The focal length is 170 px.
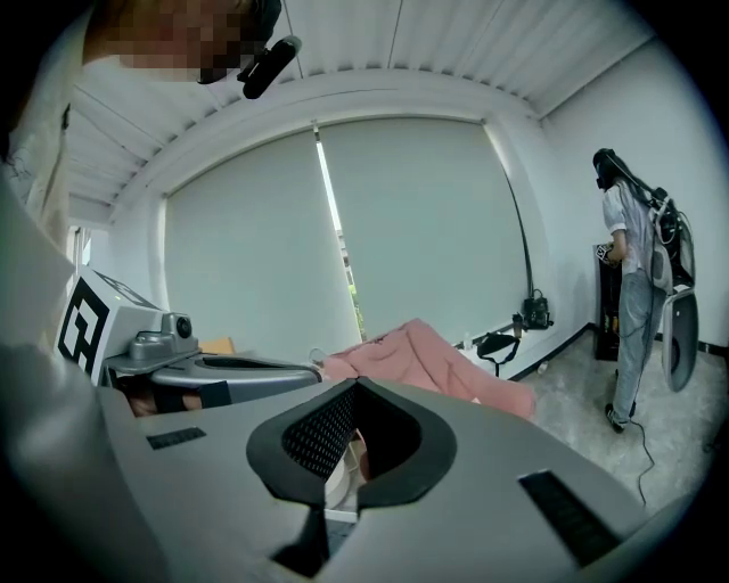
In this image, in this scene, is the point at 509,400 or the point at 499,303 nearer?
the point at 509,400

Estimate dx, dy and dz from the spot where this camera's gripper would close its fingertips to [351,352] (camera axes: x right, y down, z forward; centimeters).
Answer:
(-5.1, 23.6, 68.7)

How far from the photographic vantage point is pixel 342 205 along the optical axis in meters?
1.118

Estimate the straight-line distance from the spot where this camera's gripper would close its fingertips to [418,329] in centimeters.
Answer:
90.0

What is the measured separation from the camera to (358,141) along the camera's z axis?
1.092 meters

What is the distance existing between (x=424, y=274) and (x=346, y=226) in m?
0.642

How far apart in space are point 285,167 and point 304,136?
34.2 cm

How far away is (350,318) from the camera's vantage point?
4.063ft

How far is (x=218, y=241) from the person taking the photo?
109.0 cm

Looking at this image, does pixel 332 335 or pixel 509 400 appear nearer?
pixel 509 400

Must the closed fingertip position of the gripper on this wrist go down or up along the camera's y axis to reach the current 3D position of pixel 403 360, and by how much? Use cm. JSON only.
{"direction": "down", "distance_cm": 29.9}

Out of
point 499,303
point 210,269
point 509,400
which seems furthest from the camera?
point 499,303

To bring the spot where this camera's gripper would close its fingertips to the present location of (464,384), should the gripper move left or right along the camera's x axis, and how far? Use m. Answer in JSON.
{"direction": "right", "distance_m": 0.478}

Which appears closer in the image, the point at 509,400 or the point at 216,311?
the point at 509,400

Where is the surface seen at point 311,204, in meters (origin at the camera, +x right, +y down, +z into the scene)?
(-0.375, -0.632, 1.136)

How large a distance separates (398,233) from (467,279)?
656mm

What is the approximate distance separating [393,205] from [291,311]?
1.058 metres

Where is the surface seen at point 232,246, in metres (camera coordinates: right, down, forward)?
(-0.995, -0.346, 1.106)

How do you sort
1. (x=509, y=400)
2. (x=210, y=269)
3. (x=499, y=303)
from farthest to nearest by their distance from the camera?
(x=499, y=303), (x=210, y=269), (x=509, y=400)

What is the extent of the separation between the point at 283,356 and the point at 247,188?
53.09 inches

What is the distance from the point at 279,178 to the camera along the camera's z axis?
43.06 inches

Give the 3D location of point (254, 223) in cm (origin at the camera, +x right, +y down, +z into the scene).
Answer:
(-81.1, -50.8, 110.8)

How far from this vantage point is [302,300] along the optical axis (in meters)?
1.188

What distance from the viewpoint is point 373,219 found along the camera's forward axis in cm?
113.4

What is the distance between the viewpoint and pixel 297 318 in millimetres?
1196

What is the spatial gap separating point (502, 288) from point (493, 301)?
0.154 meters

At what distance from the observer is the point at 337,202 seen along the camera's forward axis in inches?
43.91
